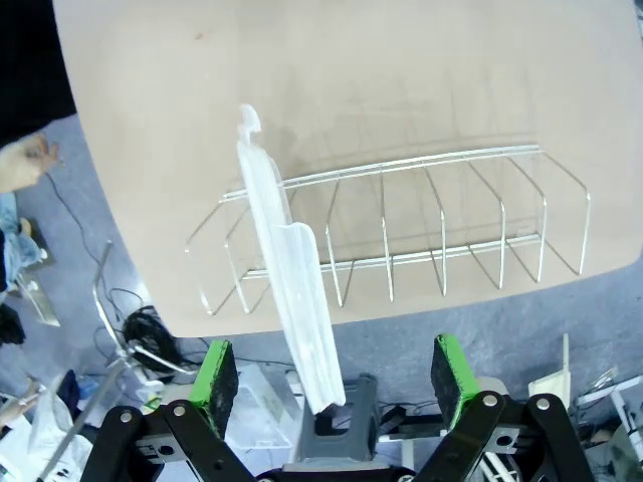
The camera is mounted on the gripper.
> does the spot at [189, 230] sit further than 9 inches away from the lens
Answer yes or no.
Yes.
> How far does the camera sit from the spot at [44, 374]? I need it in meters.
2.159 meters.
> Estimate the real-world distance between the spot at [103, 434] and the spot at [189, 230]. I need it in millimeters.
305 millimeters.
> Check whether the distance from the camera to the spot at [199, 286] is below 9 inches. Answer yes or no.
No.
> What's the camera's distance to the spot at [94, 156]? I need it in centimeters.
34.0 centimeters.
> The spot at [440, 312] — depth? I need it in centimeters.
138.8 centimeters.
